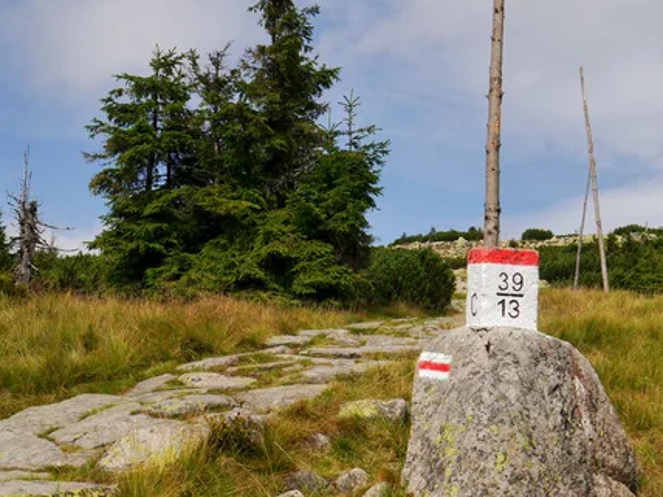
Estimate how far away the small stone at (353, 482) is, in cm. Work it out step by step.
Edges: (333, 482), (368, 482)
Actual span ≈ 26.4 cm
Span in the image = 368 - 333 = 35 px
Focal length ≈ 700 px
Distance = focal length * actual span / span in the image = 700 * 26.4 / 35 = 528.0 cm
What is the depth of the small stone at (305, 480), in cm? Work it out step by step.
Edges: (288, 477), (328, 487)
Actual span ≈ 30.5 cm
Span in the image = sqrt((328 - 288)^2 + (487 - 477)^2) = 41 px
Distance = focal length * actual span / span in the image = 700 * 30.5 / 41 = 520.7 cm
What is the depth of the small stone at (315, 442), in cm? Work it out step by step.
Edges: (304, 442), (331, 442)
Actual span ≈ 23.1 cm
Span in the image = 331 - 304 = 27 px
Distance = focal length * actual span / span in the image = 700 * 23.1 / 27 = 598.9 cm
